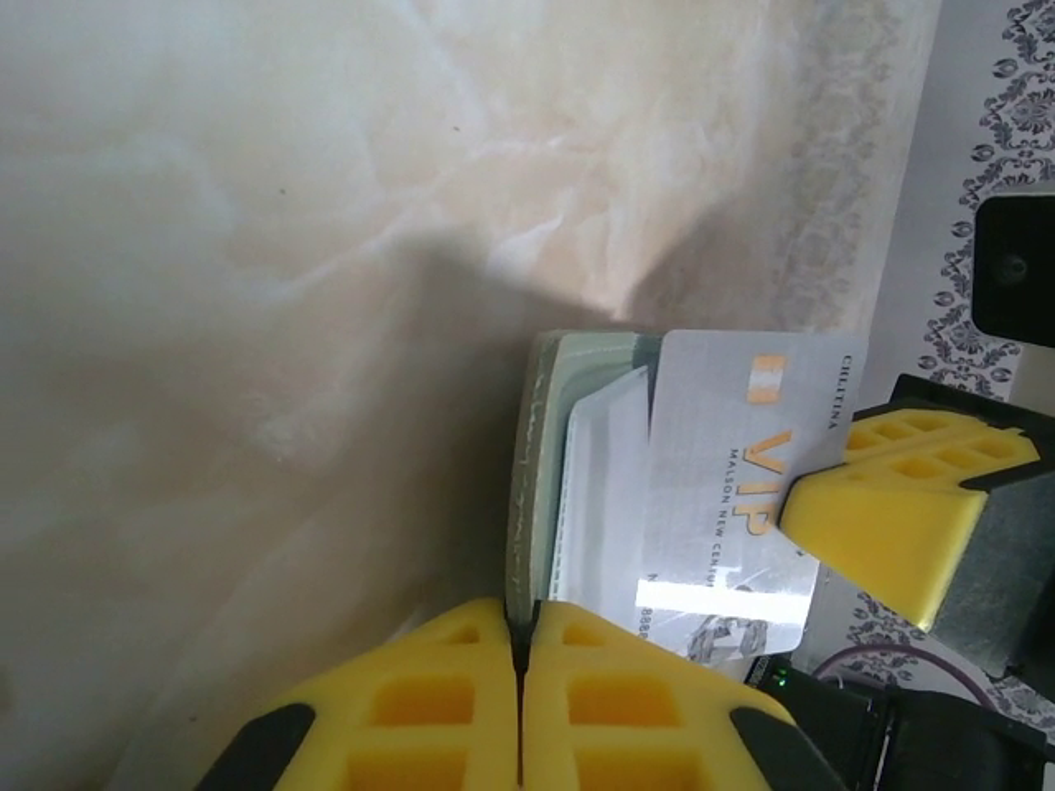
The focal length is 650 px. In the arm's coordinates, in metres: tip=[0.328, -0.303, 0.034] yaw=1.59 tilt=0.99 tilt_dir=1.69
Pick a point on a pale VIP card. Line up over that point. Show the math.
Pale VIP card: at (732, 478)
Spot straight below the gripper: (430, 595)
Offset right in the image ≈ 0.076 m
Offset up in the image ≈ -0.005 m, after correcting for the viewing angle (in raw pixels, the point is above the landing spot)
Image right, in the arm's axes = (cos(yaw), sin(yaw)) = (cos(1.59), sin(1.59)) = (-0.019, 1.000)
Image up, in the arm's axes = (-sin(yaw), cos(yaw)) = (-1.000, -0.019)
Move = offset right · image right + offset up · image up = 0.076 · (-0.019, 1.000) + (-0.005) · (-1.000, -0.019) = (0.004, 0.076) m
Goal = tip + move = (0.328, -0.303) + (0.004, 0.076) = (0.332, -0.227) m
Length of the move = √(0.004² + 0.076²) = 0.076 m
Lined up before the move (within 0.02 m)? 0.076 ≥ 0.02, so no
